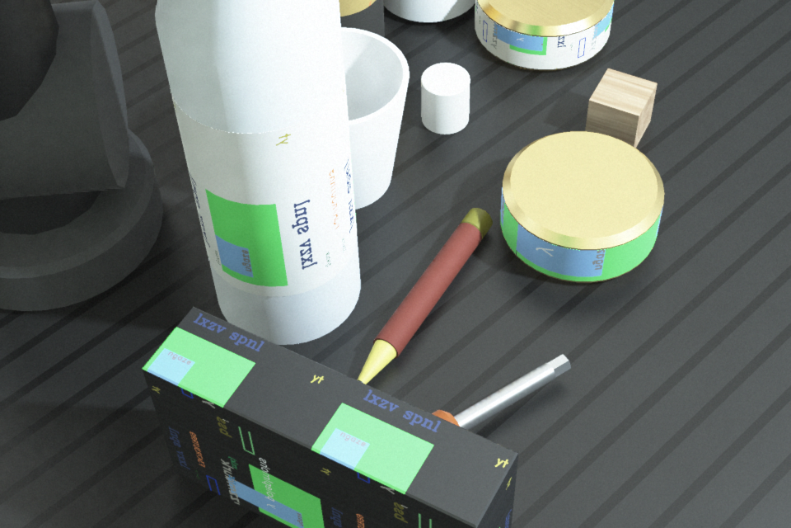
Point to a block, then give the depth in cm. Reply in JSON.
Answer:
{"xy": [621, 106], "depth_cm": 68.6}

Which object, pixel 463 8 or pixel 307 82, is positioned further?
pixel 463 8

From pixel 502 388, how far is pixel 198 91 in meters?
0.205

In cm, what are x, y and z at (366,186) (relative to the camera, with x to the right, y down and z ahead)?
(-1.6, -4.2, 66.8)

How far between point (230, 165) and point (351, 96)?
0.587 feet

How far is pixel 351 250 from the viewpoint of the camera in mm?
606

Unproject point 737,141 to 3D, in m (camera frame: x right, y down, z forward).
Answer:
(0.199, -0.071, 0.709)

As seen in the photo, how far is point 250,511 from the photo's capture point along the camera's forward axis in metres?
0.564

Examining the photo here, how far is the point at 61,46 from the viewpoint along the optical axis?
568 mm

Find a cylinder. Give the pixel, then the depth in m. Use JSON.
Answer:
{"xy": [445, 98], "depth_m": 0.696}

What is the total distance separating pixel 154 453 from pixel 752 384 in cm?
29.3

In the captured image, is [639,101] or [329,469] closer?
[329,469]

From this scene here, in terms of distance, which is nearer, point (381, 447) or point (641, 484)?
point (381, 447)

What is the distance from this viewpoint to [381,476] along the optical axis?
1.558ft

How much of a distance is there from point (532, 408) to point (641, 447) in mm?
55

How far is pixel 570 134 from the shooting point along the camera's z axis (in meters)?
0.666

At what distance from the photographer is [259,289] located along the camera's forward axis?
0.591 metres

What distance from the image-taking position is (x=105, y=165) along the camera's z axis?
584mm

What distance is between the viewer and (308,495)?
518mm
